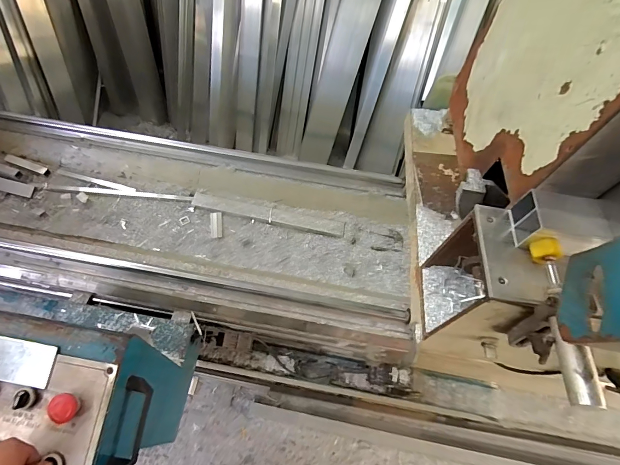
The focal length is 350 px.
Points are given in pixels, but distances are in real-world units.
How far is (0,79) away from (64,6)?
1.492 feet

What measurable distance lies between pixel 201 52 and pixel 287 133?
562mm

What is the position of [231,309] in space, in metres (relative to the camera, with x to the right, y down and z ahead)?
(-0.219, 0.214, 0.939)

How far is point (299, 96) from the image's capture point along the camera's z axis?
5.658ft

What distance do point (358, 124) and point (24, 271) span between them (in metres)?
1.457

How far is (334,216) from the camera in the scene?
1171 millimetres

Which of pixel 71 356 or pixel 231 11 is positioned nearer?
pixel 71 356

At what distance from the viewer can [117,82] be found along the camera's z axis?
1733mm

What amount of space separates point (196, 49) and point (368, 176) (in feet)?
3.531

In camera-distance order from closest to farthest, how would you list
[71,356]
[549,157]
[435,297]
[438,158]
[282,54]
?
[71,356] < [549,157] < [435,297] < [438,158] < [282,54]

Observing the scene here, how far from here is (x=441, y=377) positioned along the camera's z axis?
46.62 inches

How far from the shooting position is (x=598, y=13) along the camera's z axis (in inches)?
21.33

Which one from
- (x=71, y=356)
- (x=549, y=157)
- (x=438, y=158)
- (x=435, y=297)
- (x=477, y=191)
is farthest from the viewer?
(x=438, y=158)

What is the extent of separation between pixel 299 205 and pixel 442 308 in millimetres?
575

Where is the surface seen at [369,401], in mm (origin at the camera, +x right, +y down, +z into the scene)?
(216, 631, 1322)

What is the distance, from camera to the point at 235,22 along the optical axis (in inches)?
58.45

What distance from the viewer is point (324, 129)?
1.713 meters

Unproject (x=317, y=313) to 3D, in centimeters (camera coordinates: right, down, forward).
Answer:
(1.4, 21.0, 90.3)

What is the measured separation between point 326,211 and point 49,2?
1608 mm

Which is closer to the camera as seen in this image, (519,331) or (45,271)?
(519,331)

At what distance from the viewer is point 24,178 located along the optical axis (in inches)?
42.44

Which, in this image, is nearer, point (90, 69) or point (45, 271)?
point (45, 271)

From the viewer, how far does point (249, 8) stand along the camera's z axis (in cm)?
145.4
